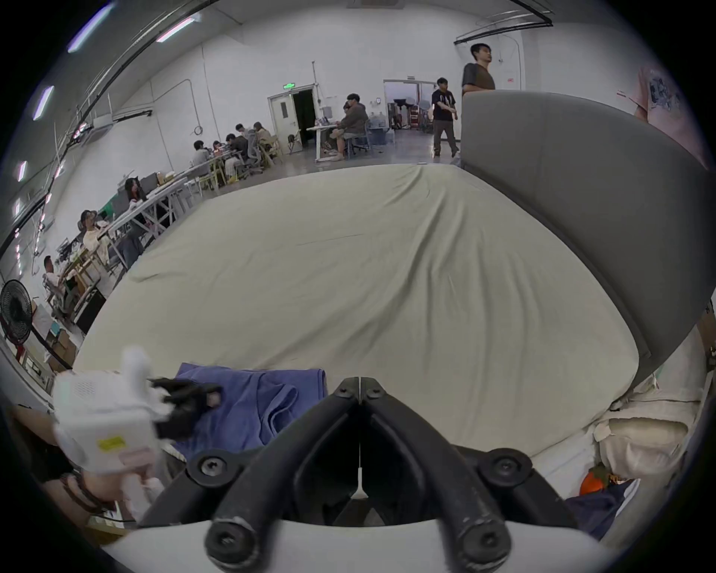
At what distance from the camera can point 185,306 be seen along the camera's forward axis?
0.446 m

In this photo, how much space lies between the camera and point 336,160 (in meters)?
3.770

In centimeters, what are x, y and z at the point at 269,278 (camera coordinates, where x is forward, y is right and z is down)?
(48.5, -21.4, -2.0)

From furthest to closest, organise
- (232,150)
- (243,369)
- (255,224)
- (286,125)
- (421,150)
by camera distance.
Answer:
(286,125), (421,150), (232,150), (255,224), (243,369)

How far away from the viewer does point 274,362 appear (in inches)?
12.74

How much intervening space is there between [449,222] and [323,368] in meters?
0.542

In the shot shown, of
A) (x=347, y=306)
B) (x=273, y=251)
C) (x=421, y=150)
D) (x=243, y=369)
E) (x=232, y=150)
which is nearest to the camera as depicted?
(x=243, y=369)

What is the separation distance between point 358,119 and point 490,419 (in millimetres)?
4382

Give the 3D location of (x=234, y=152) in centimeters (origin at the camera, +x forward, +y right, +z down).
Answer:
(341.2, -260.5, -283.2)

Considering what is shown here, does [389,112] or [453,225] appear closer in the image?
[453,225]

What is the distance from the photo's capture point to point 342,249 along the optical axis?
1.762ft

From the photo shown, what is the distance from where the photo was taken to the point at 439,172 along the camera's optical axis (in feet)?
3.318

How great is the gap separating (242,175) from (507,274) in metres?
5.170

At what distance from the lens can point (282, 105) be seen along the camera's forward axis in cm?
460.9

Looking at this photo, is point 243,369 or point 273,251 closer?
point 243,369

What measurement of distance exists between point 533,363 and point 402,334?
24.0 cm

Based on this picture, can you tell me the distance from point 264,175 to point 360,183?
380.0 cm

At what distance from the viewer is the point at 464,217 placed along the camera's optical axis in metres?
0.614

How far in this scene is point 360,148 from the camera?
3.995 metres

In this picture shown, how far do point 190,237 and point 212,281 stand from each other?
1.669 ft

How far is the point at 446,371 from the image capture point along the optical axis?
0.286m

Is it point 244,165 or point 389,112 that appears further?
point 389,112

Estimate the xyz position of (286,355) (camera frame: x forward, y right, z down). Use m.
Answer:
(0.332, -0.120, 0.116)
